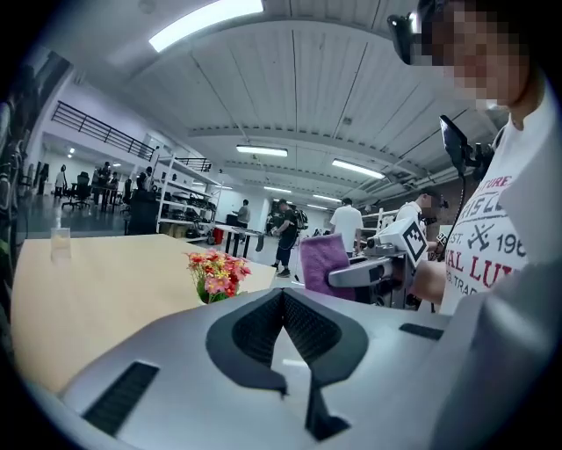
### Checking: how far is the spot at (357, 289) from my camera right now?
About 17.2 centimeters.

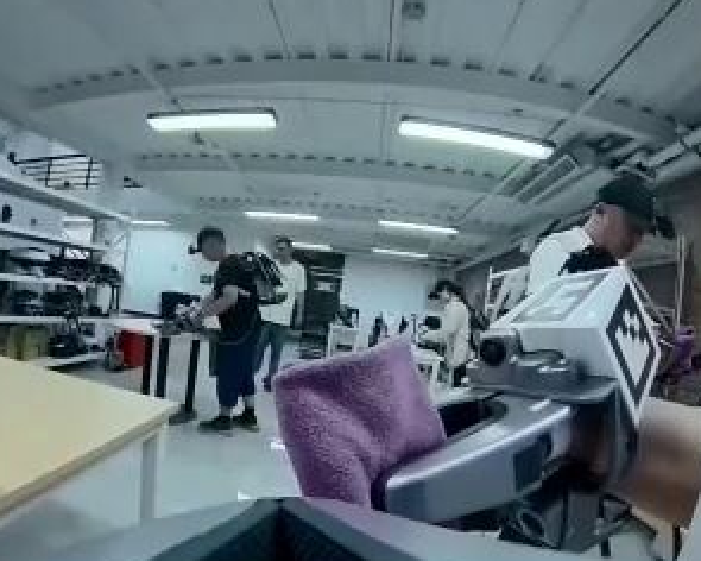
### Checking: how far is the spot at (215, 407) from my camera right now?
About 288.6 centimeters.

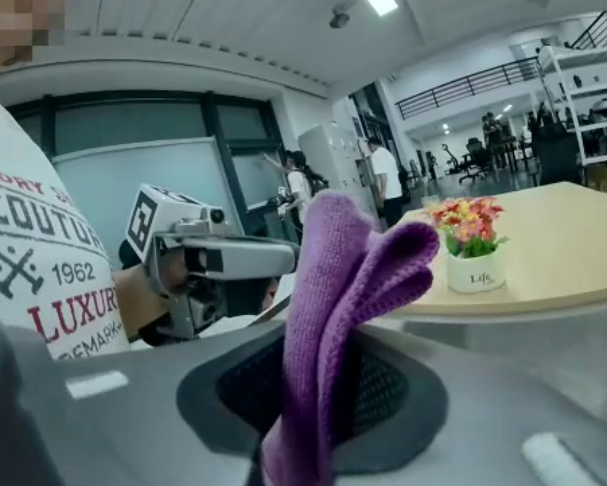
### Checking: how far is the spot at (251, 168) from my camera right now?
About 250.5 centimeters.

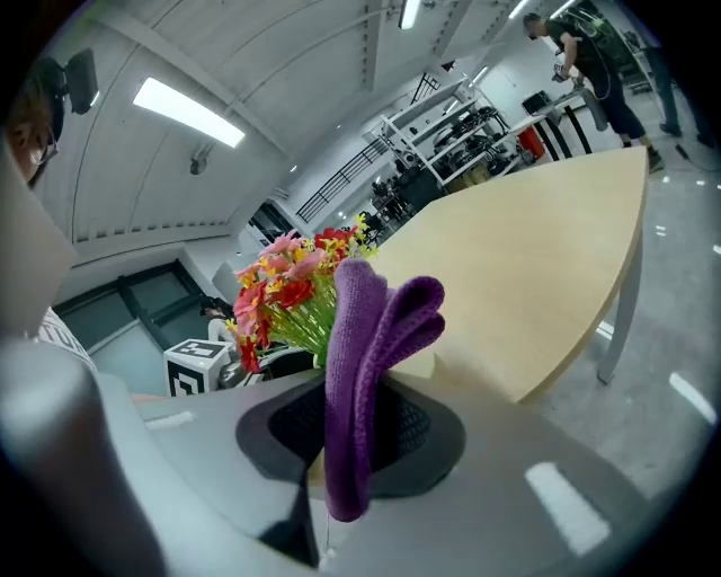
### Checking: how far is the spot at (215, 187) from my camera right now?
About 186.3 centimeters.

